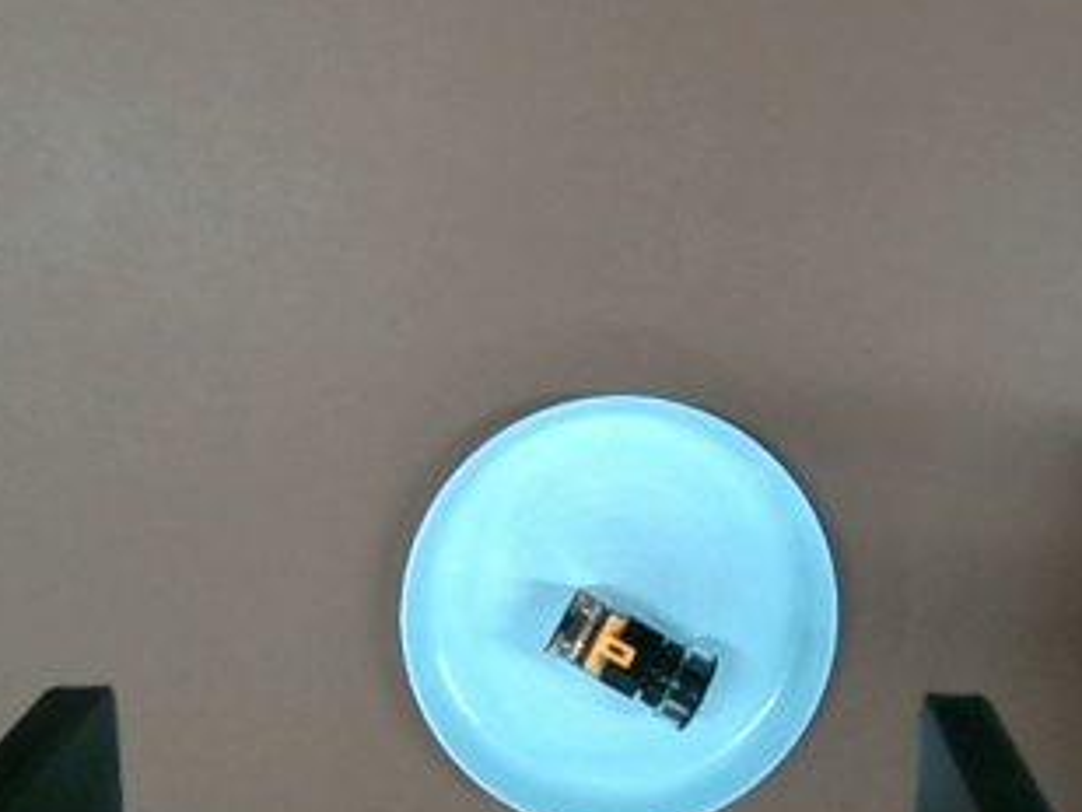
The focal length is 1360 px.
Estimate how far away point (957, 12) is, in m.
0.612
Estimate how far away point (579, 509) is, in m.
0.590
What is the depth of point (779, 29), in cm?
60.7
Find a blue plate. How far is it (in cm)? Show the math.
Location: (523, 540)
Edges: (400, 616), (838, 616)
Size in the image = 838 − 400 = 438 px
Physical size ≈ 18.7 cm
Depth = focal length × physical size / size in the image = 1360 × 18.7 / 438 = 58.1 cm
